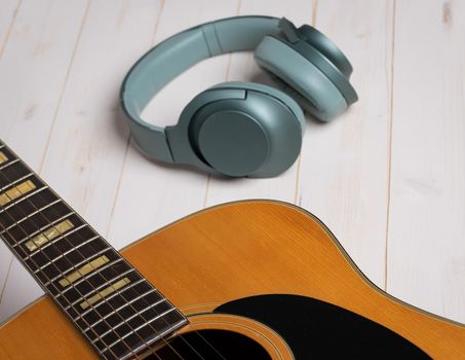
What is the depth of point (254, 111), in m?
1.157
